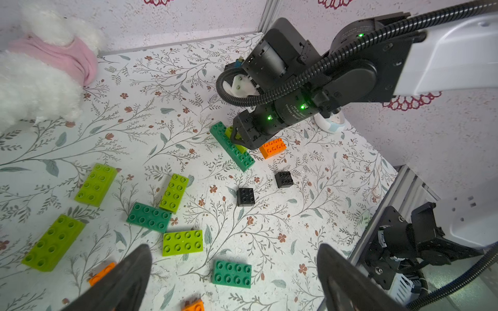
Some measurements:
Query: If you crop this photo a little at a time from the top edge, which of the base green brick near [47, 252] or the lime green brick near [92, 192] gets cut off first?
Result: the lime green brick
Query: Counting pixel columns from the left edge, does the lime green brick near [92, 192] come before the middle column?
Result: yes
